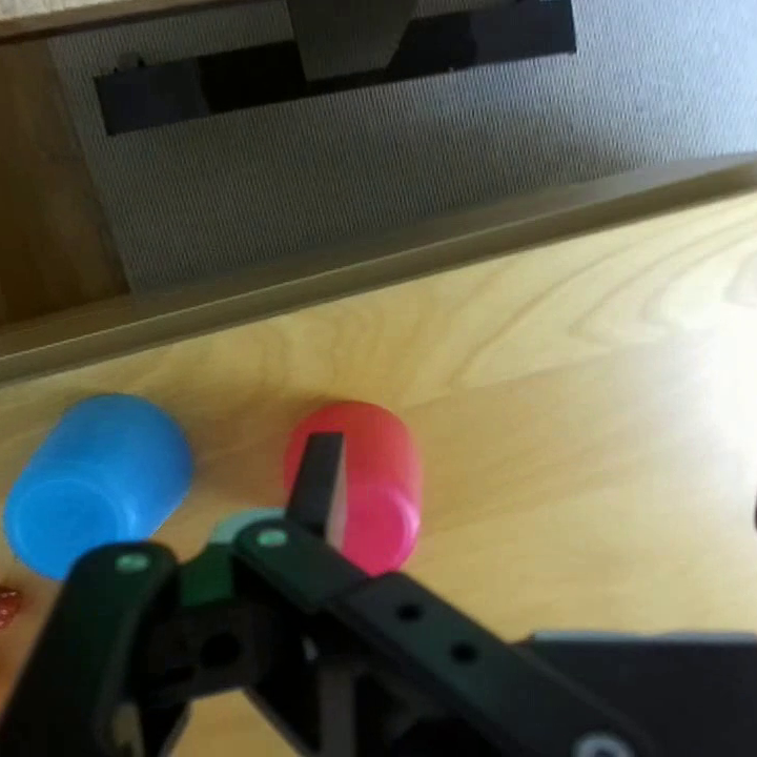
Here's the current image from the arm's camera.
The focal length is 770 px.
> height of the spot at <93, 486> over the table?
8.7 cm
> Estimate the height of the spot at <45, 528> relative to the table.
8.8 cm
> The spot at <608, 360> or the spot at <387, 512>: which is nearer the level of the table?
the spot at <608, 360>
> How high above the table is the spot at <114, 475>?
7.9 cm
